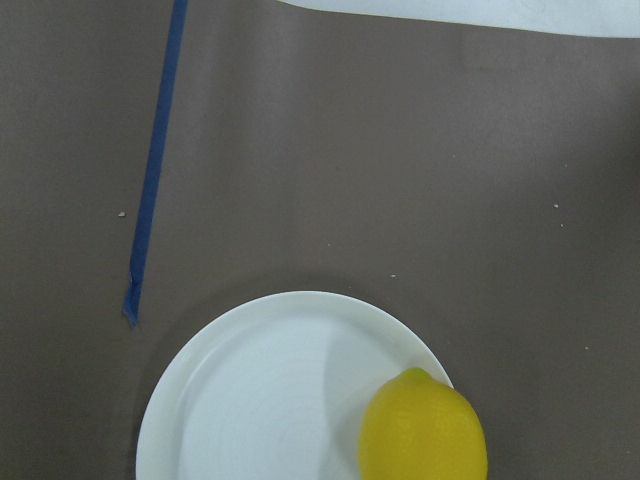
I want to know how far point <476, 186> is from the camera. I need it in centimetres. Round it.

31 centimetres

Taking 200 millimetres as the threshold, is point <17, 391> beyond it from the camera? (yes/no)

Yes

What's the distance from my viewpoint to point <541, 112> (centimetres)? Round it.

31 centimetres

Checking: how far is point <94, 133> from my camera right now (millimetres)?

309 millimetres

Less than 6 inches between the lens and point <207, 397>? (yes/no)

No

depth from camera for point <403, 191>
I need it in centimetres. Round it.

30 centimetres

